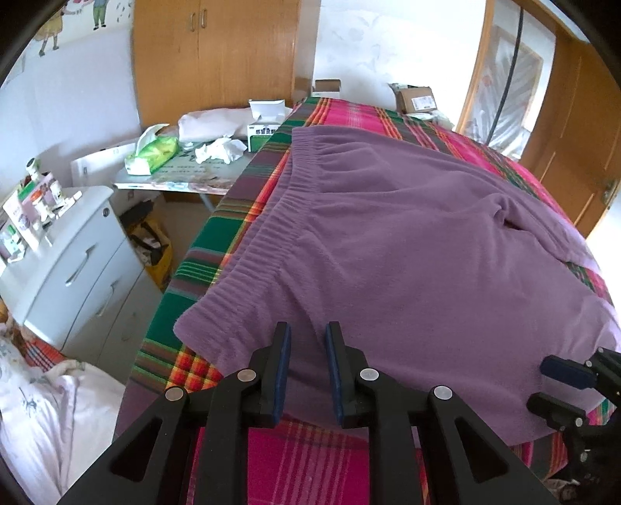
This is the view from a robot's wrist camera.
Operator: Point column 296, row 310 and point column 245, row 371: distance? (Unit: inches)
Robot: 2.2 in.
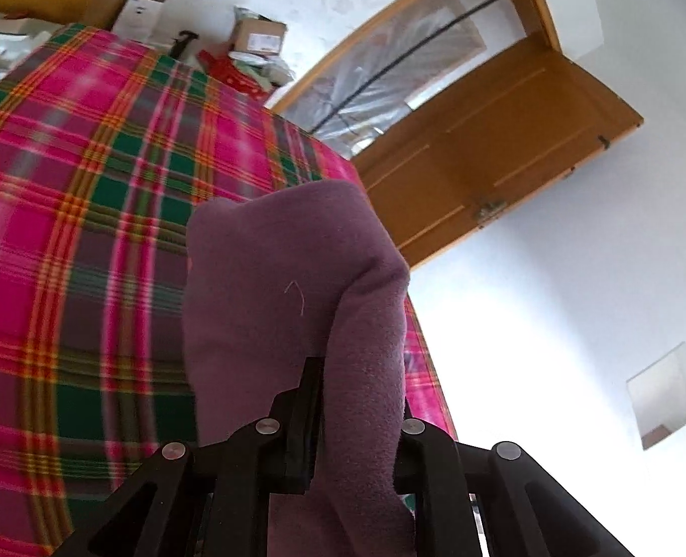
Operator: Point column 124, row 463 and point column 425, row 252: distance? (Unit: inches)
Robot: 61.0 in.
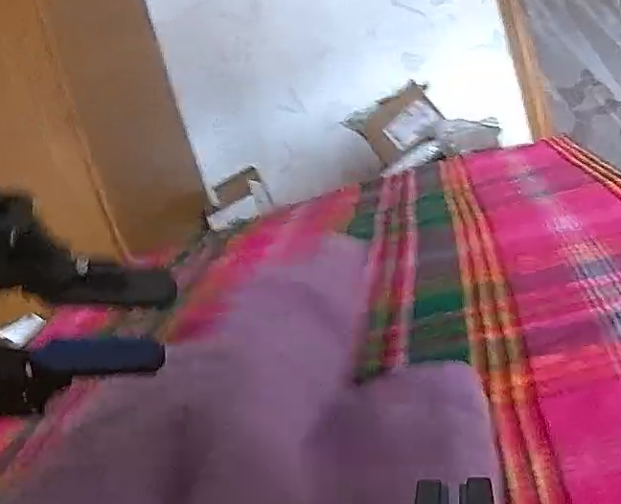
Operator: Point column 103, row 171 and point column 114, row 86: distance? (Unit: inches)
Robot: 10.1 in.
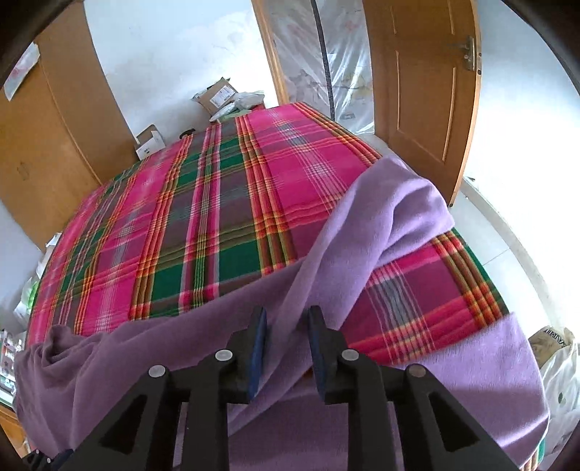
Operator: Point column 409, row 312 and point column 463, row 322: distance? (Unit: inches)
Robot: 1.8 in.
